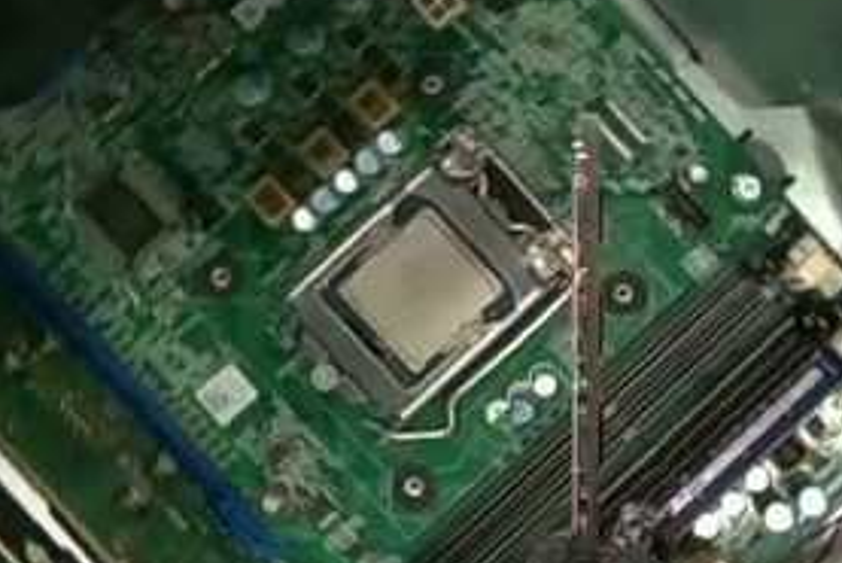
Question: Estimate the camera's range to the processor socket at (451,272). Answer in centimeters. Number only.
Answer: 31.4

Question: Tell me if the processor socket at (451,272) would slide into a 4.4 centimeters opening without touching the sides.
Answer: no

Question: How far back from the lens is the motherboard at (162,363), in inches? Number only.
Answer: 12.5

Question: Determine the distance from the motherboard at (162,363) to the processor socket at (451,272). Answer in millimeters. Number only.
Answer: 81

